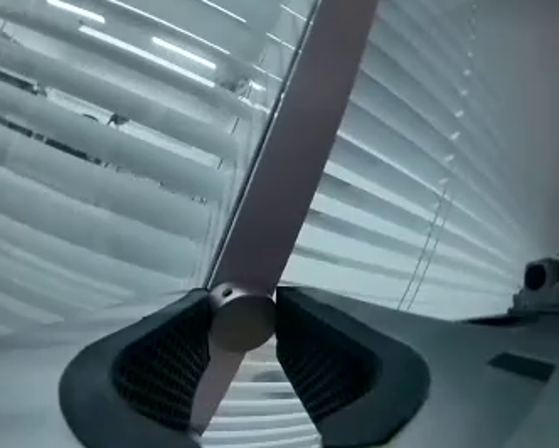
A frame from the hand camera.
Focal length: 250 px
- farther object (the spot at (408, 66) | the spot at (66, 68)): The spot at (408, 66).
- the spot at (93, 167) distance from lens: 0.106 m.
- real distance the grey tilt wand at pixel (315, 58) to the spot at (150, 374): 0.132 m.
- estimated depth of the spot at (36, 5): 0.062 m.
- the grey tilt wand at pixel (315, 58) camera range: 0.091 m.
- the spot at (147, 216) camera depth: 0.125 m.
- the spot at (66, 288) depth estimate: 0.117 m.
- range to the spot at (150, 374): 0.072 m.
